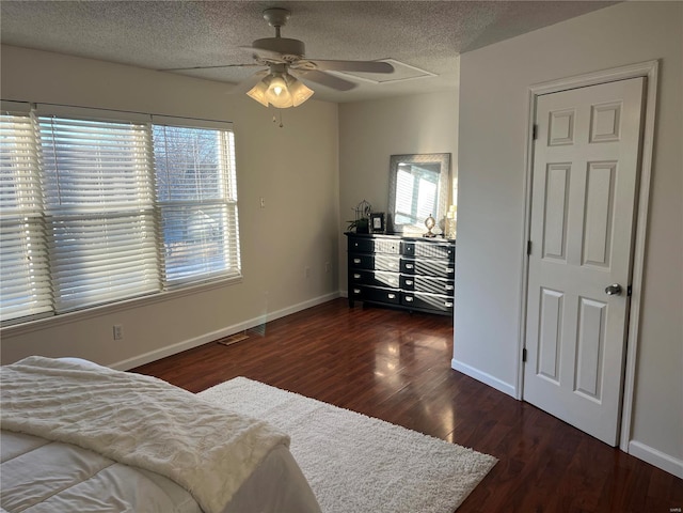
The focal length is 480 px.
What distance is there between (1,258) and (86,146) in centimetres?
99

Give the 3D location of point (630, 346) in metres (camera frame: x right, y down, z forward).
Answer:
(1.56, 0.49, 2.60)

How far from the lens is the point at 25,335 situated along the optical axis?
336 cm

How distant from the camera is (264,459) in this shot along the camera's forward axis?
5.35 feet

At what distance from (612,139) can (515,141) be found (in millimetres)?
665

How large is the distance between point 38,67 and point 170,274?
1.83m

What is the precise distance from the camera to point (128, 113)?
12.6 ft

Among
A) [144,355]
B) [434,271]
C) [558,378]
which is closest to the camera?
[558,378]

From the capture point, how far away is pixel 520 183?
3.18m

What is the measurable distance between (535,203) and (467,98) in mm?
959

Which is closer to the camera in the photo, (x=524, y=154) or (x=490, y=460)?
(x=490, y=460)

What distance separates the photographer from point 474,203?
140 inches

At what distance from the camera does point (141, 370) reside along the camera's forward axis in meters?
3.95

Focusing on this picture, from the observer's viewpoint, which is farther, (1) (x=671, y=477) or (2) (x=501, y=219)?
(2) (x=501, y=219)

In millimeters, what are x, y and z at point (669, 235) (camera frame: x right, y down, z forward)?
(1630, -103, 2391)

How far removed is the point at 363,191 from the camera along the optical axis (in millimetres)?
5988

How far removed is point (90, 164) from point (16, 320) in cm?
123

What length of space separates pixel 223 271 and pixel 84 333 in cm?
141

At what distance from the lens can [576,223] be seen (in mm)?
2836

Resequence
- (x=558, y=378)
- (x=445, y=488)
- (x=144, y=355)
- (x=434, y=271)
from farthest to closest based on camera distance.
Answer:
(x=434, y=271)
(x=144, y=355)
(x=558, y=378)
(x=445, y=488)

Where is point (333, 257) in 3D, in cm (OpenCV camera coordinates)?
(-10, 1, 625)

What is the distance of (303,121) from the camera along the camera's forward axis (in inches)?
217

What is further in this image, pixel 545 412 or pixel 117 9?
pixel 545 412
